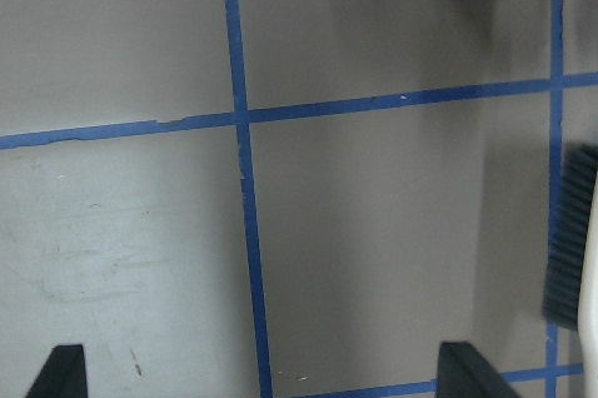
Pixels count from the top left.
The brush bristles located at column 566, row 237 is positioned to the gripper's right.
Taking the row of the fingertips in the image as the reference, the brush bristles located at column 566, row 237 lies above it.
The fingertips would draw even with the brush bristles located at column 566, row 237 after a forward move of 308 mm.
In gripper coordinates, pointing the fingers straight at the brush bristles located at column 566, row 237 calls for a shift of 256 mm to the right and 46 mm down.
